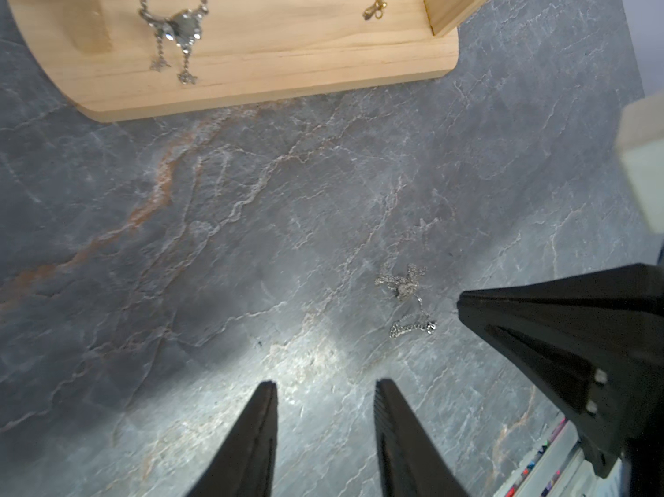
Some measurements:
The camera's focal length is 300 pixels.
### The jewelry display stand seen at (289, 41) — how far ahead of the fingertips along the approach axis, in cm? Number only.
12.8

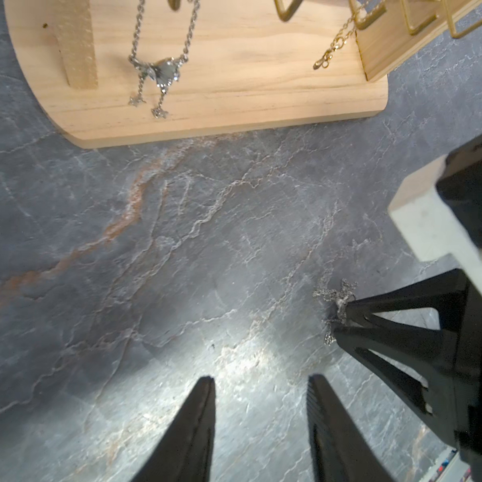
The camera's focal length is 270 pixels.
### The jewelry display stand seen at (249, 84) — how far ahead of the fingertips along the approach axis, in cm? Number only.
13.5

